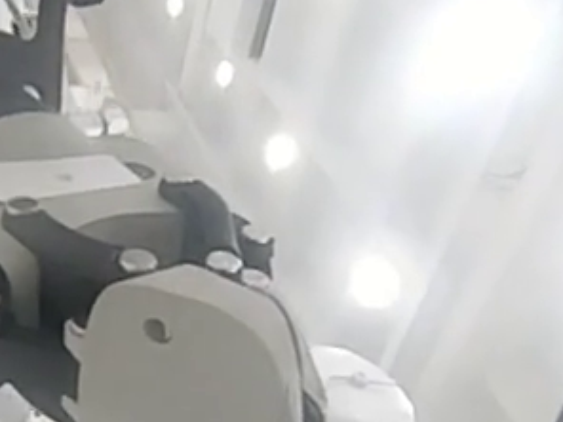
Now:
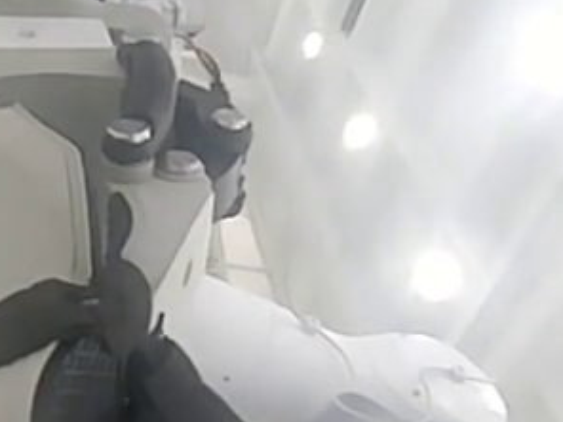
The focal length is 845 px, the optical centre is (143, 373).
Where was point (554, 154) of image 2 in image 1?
[466, 155]
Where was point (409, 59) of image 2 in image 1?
[318, 79]
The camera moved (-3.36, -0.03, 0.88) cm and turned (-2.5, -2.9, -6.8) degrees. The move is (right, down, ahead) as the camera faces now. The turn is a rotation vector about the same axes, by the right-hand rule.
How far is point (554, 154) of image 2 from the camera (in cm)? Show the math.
Match in image 1: (466, 155)
Lens distortion: small
With the camera's turn undone = (466, 155) rotated by (2.5, 2.9, 6.8) degrees = (547, 154)
Shift in x = 547 - 554 = -7 px, too small to triangulate
Estimated depth ≈ 482.9 cm
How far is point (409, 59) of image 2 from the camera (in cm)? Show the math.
Match in image 1: (318, 79)
Lens distortion: small
With the camera's turn undone = (318, 79) rotated by (2.5, 2.9, 6.8) degrees = (403, 59)
Shift in x = 403 - 409 = -6 px, too small to triangulate
Estimated depth ≈ 574.9 cm
